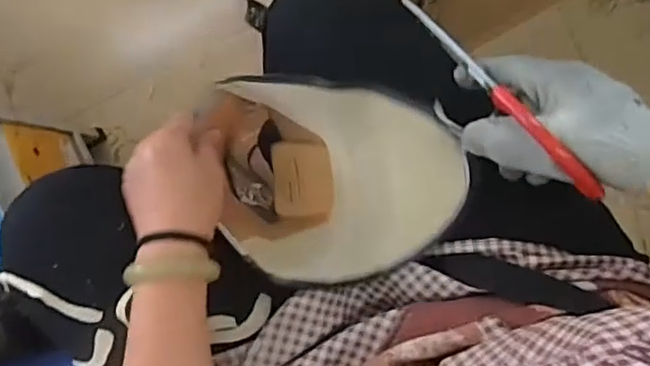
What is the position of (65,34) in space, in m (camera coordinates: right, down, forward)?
(-0.502, -0.287, 1.203)

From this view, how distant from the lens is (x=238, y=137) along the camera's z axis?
0.551m

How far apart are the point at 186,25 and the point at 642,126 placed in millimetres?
941

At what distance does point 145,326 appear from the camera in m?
0.423

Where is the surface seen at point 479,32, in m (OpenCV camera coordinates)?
(0.211, -0.206, 0.852)

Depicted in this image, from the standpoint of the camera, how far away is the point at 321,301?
1.597 feet

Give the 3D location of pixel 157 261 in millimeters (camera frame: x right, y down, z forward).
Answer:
(-117, 54, 432)

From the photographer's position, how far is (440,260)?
0.478 metres

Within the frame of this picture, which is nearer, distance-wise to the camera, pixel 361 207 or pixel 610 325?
pixel 610 325

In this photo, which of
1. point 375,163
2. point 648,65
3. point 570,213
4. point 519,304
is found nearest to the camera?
point 519,304

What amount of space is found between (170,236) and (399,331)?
0.581ft

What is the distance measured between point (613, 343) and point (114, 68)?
1.087m

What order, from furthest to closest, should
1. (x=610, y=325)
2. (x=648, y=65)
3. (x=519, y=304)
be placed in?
(x=648, y=65) → (x=519, y=304) → (x=610, y=325)

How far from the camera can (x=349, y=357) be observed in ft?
1.524

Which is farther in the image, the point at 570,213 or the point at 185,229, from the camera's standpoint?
the point at 570,213

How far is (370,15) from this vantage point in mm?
524

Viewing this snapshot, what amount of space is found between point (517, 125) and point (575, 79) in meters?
0.047

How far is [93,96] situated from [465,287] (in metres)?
0.940

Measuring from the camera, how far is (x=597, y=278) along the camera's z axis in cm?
44.2

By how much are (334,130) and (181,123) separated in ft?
0.383

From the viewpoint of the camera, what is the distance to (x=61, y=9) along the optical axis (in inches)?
47.49

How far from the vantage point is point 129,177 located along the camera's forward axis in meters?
0.472

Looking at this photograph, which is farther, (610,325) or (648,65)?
(648,65)
